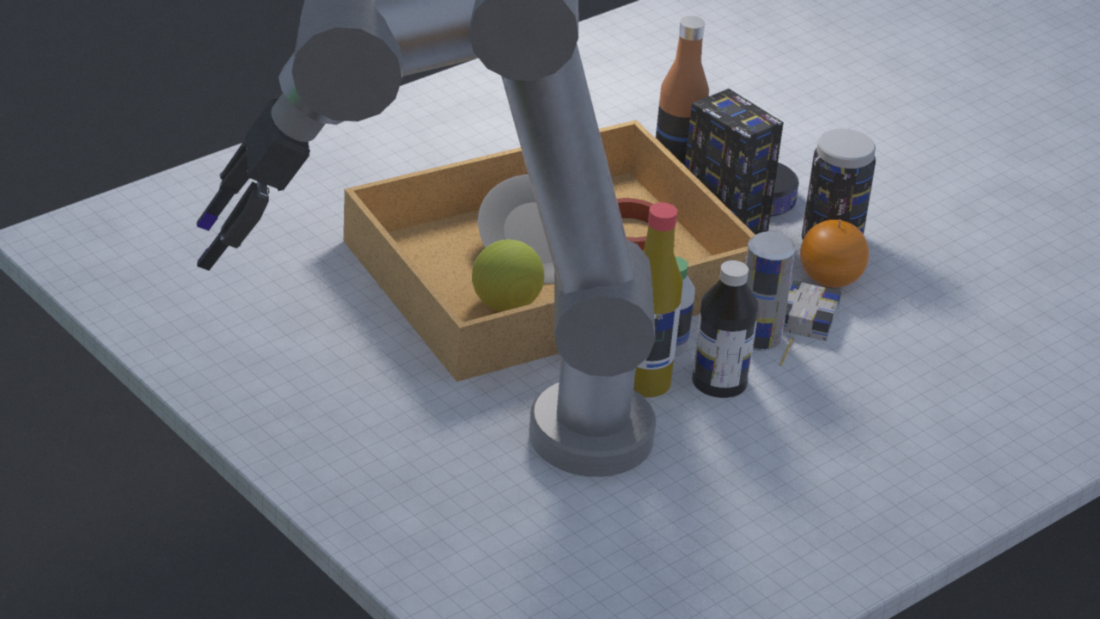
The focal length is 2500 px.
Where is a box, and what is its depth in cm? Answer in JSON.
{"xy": [736, 155], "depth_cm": 296.7}
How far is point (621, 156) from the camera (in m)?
3.126
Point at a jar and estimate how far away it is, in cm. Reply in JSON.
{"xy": [840, 179], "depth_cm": 295.8}
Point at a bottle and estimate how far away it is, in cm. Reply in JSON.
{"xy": [725, 334], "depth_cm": 273.9}
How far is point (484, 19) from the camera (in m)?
2.348
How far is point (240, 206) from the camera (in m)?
2.489
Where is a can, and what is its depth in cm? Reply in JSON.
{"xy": [770, 284], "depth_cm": 280.9}
